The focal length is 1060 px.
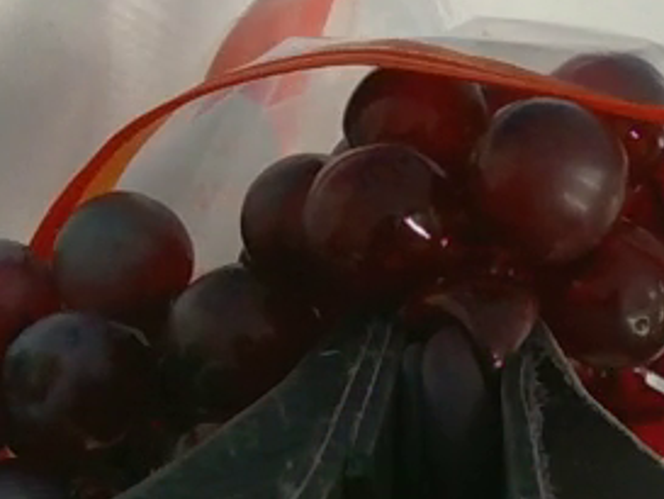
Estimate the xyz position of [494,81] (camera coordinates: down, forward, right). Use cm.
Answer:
(-2.4, 14.9, 2.4)

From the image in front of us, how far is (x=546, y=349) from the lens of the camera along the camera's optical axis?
11.8cm

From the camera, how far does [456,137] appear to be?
0.147 metres

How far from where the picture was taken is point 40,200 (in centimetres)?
31.0

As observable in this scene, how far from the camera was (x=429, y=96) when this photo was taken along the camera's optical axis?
0.150m

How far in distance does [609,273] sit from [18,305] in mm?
93

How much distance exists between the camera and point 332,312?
14.6 centimetres

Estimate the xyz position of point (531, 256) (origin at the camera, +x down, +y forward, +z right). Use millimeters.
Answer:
(1, 136, 26)

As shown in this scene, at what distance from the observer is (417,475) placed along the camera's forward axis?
4.75 inches

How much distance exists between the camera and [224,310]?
0.147 meters

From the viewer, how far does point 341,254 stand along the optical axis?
0.135m

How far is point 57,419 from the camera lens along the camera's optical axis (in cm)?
15.4

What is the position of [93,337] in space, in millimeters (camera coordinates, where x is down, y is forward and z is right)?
(12, 158, -33)

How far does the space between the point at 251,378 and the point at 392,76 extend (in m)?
0.048
